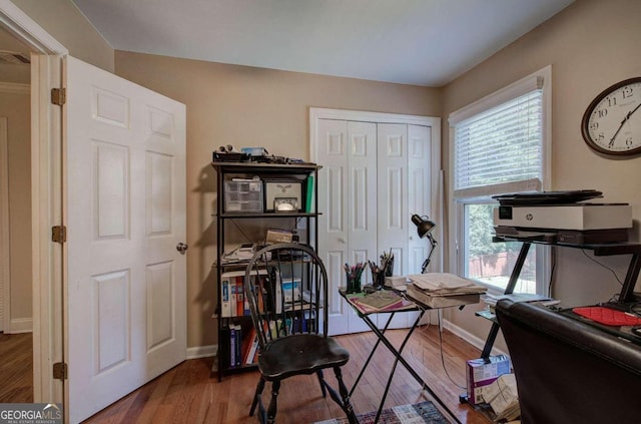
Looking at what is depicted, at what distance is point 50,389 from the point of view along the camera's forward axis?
155cm

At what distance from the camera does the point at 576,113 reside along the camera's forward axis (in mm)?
1711

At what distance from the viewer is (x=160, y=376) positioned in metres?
2.05

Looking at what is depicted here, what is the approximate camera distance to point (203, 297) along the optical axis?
7.78ft

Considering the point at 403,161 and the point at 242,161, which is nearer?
the point at 242,161

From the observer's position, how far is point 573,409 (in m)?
0.62

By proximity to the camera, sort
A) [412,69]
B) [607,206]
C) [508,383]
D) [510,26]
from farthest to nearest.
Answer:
[412,69], [510,26], [508,383], [607,206]

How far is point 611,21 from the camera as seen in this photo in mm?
1530

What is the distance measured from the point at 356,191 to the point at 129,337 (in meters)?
2.10

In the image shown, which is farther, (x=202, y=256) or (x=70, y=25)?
(x=202, y=256)

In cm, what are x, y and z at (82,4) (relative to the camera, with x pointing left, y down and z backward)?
(147, -128, -171)

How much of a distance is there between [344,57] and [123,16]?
1572 millimetres

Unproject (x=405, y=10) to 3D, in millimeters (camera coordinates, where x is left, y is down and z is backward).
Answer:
(-539, -1282, -1768)

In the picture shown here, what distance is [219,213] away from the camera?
201cm

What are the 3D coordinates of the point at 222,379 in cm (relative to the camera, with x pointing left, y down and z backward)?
(71, 122, -202)

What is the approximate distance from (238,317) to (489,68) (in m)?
2.90

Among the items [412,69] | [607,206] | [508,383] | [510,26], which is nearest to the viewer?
[607,206]

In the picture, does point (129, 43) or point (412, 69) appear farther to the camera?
point (412, 69)

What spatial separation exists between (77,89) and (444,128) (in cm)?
297

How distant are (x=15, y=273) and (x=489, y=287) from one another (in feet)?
14.9

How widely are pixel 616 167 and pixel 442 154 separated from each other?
1465 millimetres

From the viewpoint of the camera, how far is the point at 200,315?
7.79 feet

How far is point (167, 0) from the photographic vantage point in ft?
5.50
